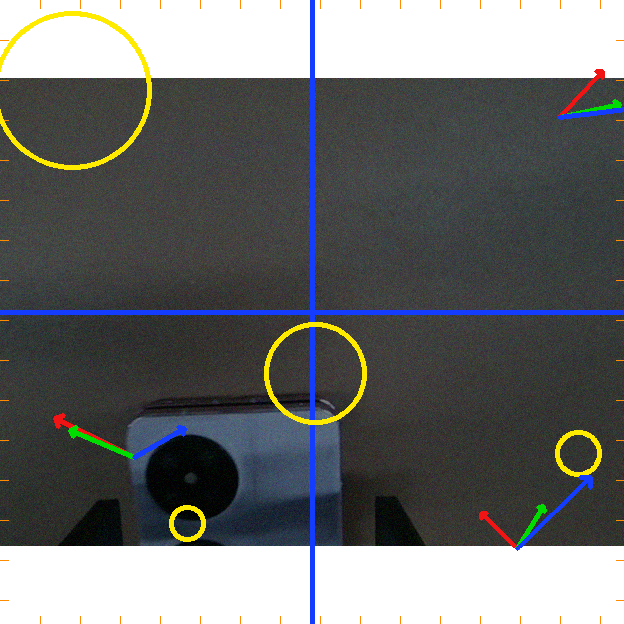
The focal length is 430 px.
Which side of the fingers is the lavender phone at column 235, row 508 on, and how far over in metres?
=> left 0.003 meters
